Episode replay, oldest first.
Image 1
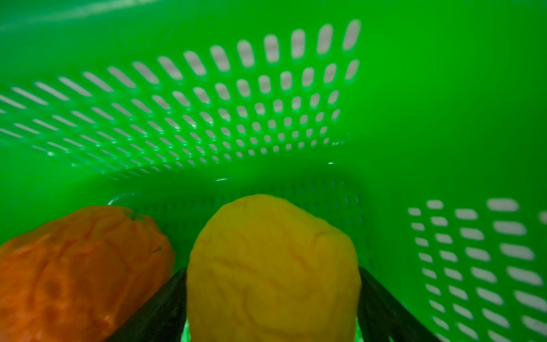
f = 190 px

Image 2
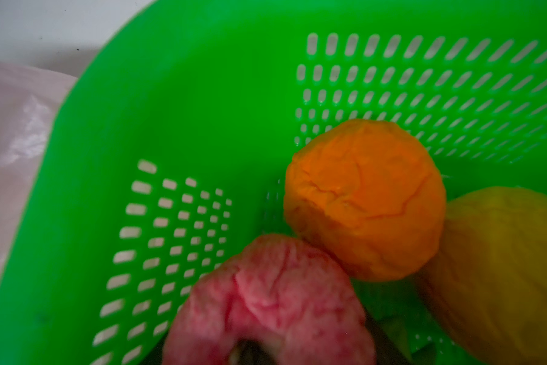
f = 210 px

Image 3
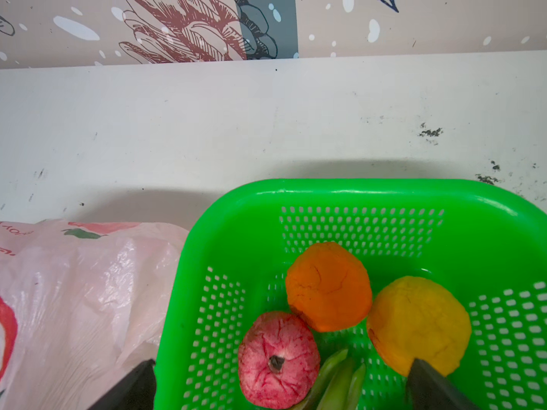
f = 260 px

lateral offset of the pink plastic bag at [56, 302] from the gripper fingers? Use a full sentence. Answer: I need to move sideways to line up with the pink plastic bag at [56, 302], and the move is 0.13 metres left.
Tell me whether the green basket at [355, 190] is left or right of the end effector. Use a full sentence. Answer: The lateral correction needed for the green basket at [355, 190] is to the right.
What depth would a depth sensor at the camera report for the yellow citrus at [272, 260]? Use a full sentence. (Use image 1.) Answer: The distance between the camera and the yellow citrus at [272, 260] comes out to 0.07 metres.
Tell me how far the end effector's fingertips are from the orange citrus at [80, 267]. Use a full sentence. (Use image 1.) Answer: The straight-line distance between the gripper tips and the orange citrus at [80, 267] is 0.08 metres.
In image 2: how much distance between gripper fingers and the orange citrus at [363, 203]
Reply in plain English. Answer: Straight-line range from the fingertips to the orange citrus at [363, 203]: 0.06 metres.
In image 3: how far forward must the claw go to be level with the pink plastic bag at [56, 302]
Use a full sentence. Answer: The approach-axis offset between the TCP and the pink plastic bag at [56, 302] is 0.05 metres.
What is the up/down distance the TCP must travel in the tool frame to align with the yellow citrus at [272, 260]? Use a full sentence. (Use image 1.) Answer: In the end effector frame, the vertical misalignment between the approach axis and the yellow citrus at [272, 260] is 0.03 metres up.
